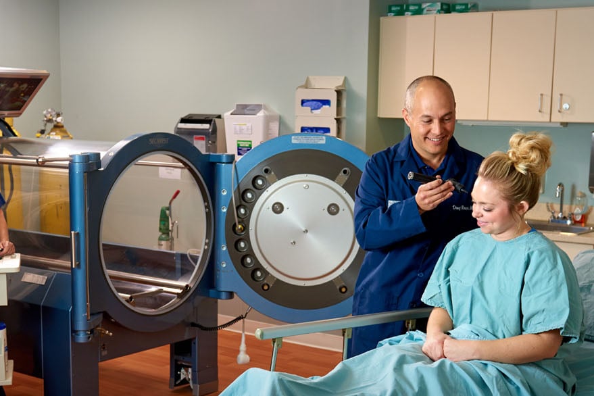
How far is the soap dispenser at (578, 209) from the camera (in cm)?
450.8
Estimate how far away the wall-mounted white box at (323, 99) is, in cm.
475.0
